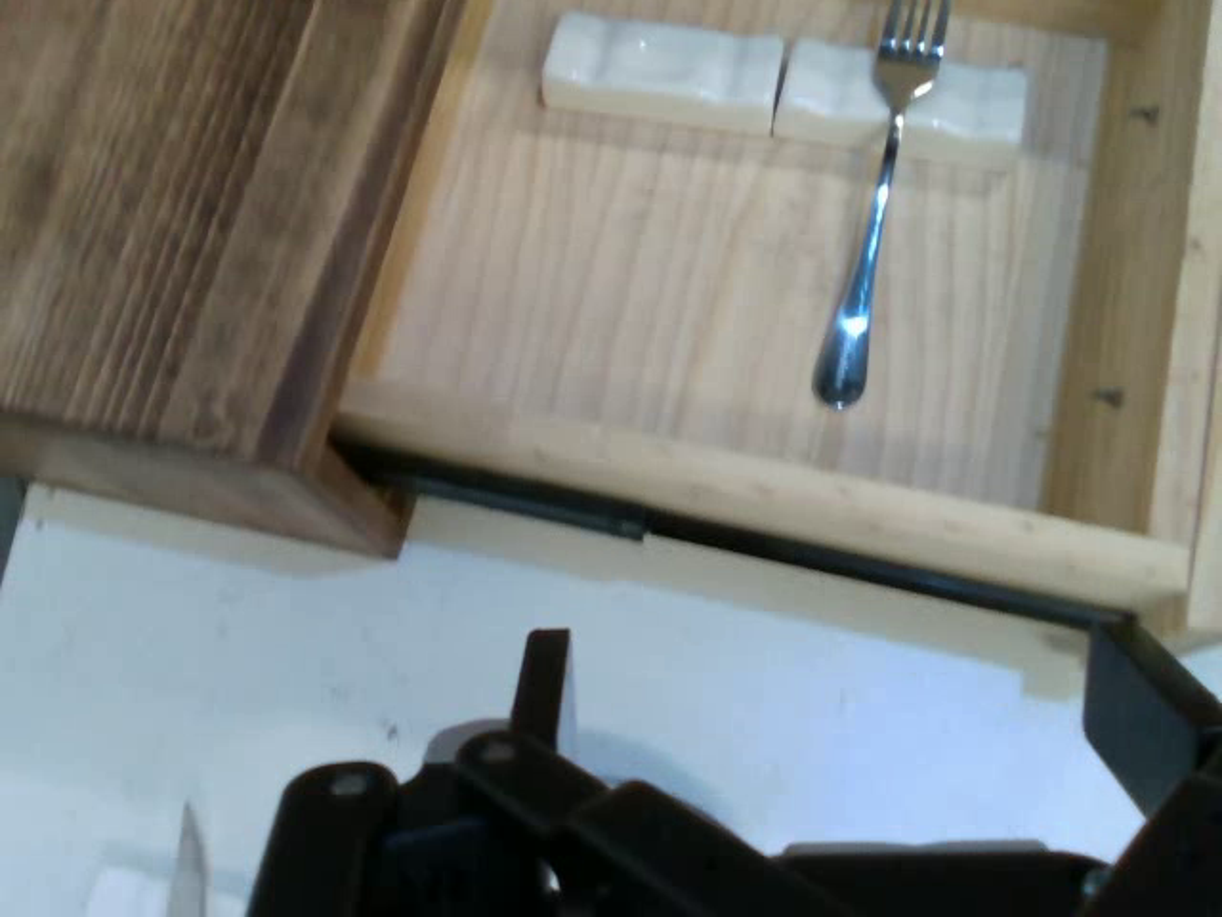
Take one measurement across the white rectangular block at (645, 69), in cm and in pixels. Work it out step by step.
True span ≈ 10.3 cm
Edges: (548, 56), (777, 87)
Apparent span = sqrt((777 - 548)^2 + (87 - 56)^2) = 231 px
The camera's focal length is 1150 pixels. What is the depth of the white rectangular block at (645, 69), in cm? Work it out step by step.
Distance = focal length * true span / apparent span = 1150 * 10.3 / 231 = 51.3 cm
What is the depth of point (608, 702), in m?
0.473
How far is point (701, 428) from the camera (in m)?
0.484
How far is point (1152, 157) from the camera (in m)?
0.455
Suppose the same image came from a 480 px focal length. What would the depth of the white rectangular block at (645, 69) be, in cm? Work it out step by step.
Distance = focal length * true span / apparent span = 480 * 10.3 / 231 = 21.4 cm
